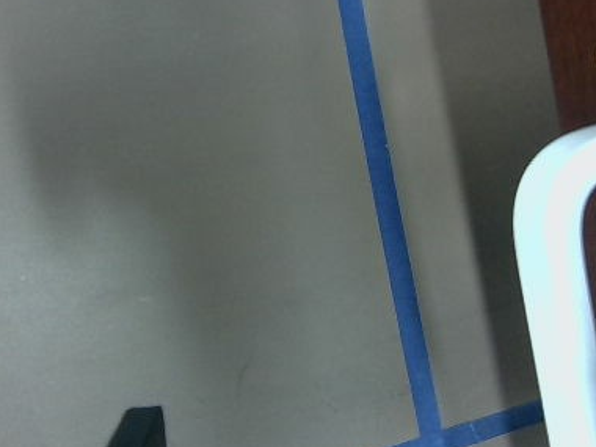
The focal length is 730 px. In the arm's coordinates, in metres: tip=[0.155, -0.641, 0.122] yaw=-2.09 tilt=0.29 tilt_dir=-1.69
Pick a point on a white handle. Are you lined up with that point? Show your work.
White handle: at (560, 179)
Spot straight below the gripper: (276, 308)
Error right in the image ≈ 0.021 m
Error up in the image ≈ 0.054 m
Image right, in the arm's axes = (cos(yaw), sin(yaw)) = (cos(-2.09), sin(-2.09)) = (-0.496, -0.868)
Image up, in the arm's axes = (-sin(yaw), cos(yaw)) = (0.868, -0.496)
Move = error right × image right + error up × image up = 0.021 × (-0.496, -0.868) + 0.054 × (0.868, -0.496) = (0.036, -0.045) m
Goal = tip + move = (0.155, -0.641) + (0.036, -0.045) = (0.191, -0.686) m
Length of the move = √(0.036² + (-0.045)²) = 0.058 m
Lined up (within 0.02 m)? 0.058 ≥ 0.02, so no
